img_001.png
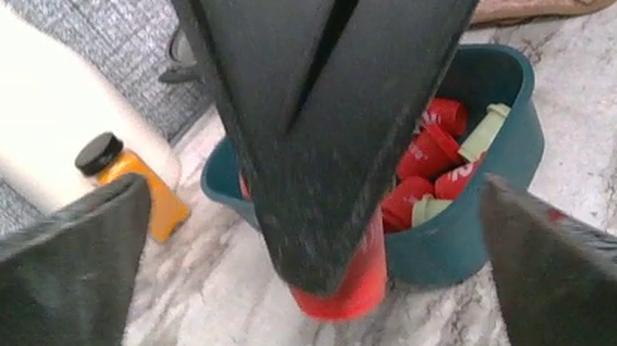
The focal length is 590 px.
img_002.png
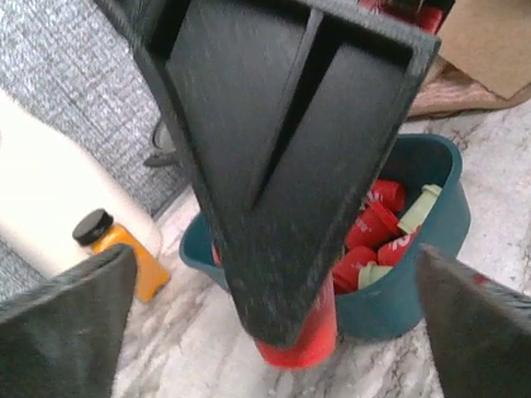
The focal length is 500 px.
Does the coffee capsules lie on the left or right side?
right

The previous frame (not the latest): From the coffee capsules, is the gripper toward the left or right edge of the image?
left

